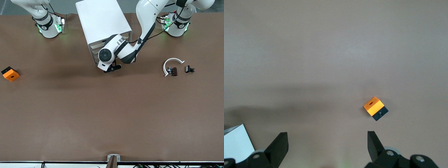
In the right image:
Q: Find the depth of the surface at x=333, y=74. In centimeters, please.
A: Roughly 63 centimeters
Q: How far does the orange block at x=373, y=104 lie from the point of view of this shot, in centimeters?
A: Roughly 58 centimeters
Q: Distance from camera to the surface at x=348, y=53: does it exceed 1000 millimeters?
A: No
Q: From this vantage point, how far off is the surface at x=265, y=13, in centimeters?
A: Roughly 58 centimeters
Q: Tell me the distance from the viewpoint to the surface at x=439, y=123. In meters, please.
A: Roughly 0.67 meters
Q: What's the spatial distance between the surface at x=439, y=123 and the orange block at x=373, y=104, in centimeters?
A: Roughly 38 centimeters
